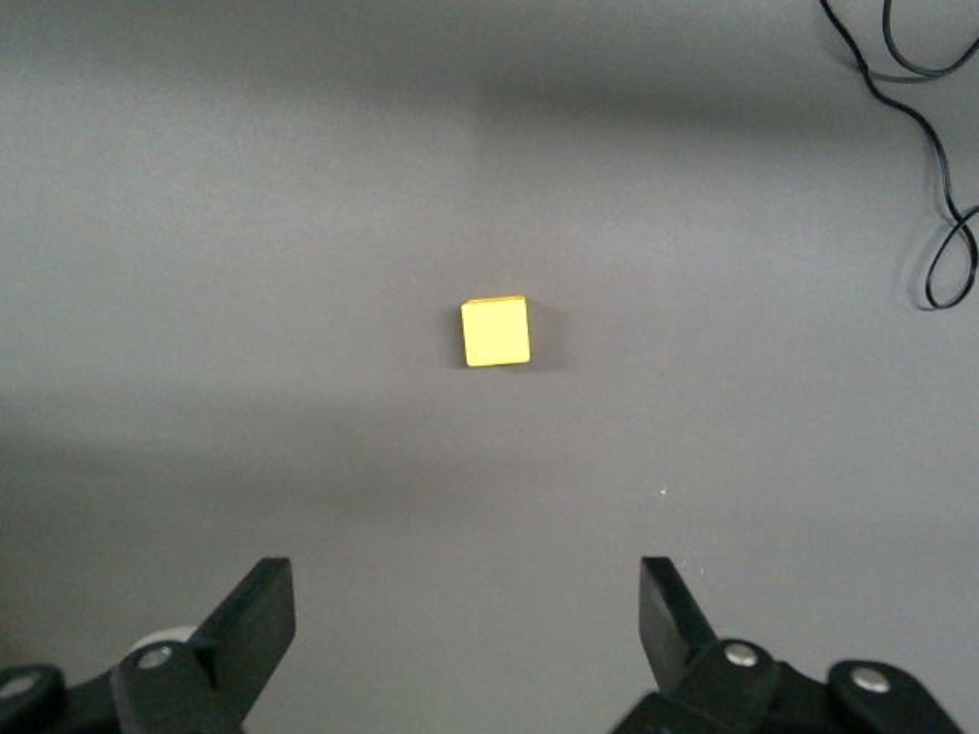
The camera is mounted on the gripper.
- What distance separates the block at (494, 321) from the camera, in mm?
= 464
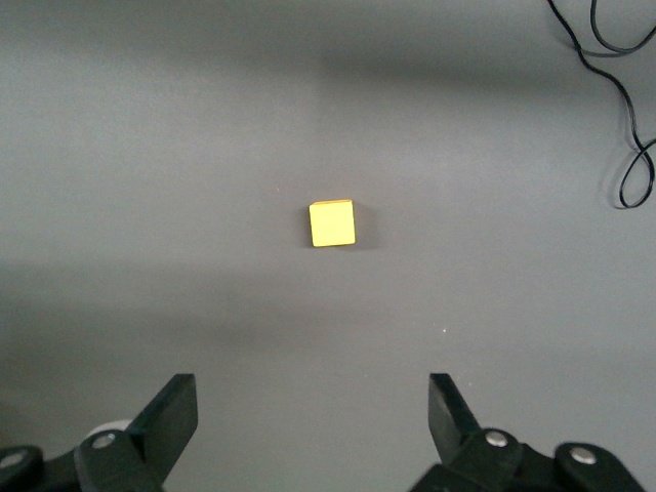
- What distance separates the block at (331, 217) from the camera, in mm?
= 465
